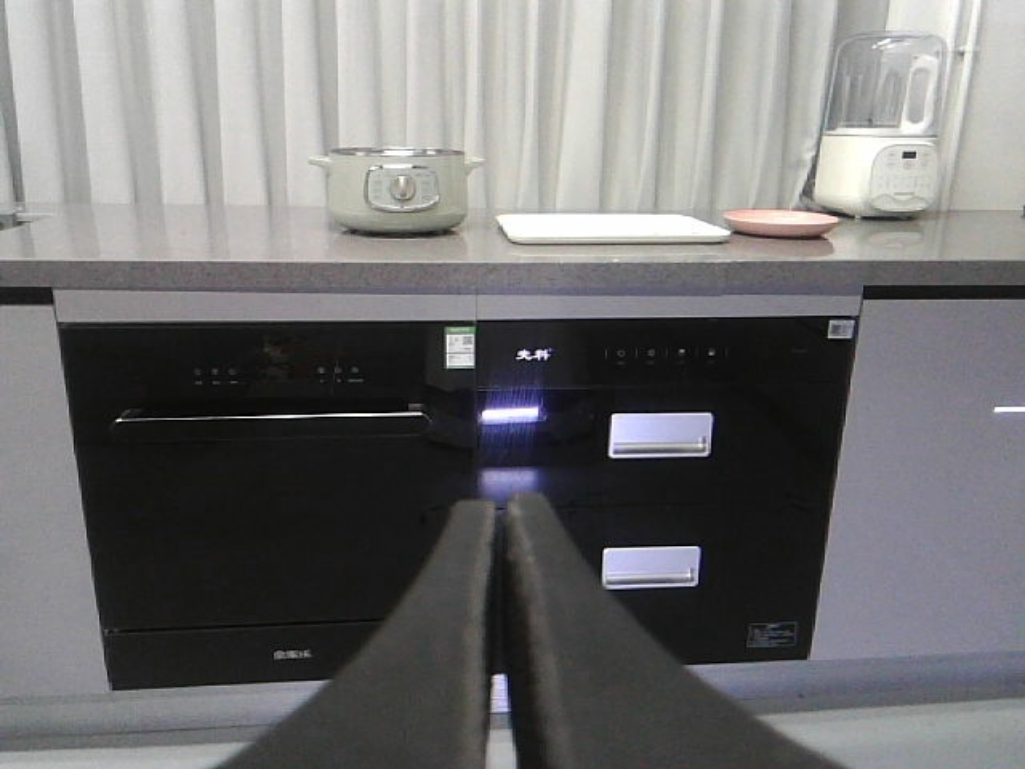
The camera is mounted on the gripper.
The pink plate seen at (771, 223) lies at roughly 134.9 cm from the camera.
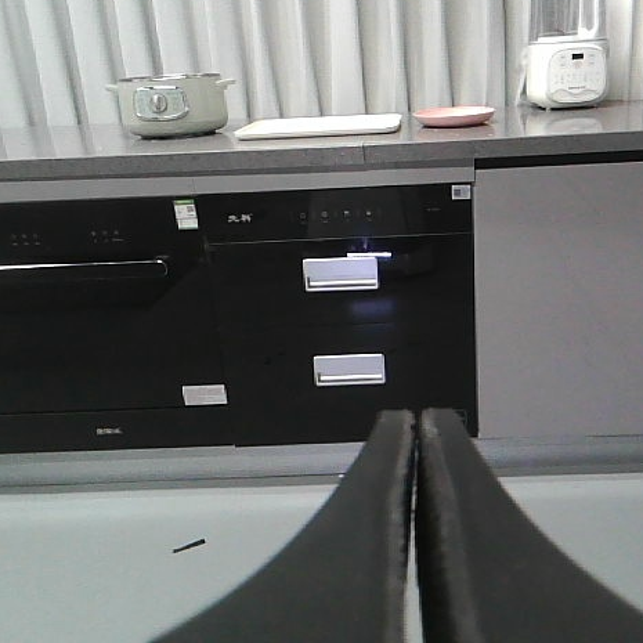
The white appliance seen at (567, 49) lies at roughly 173.1 cm from the camera.
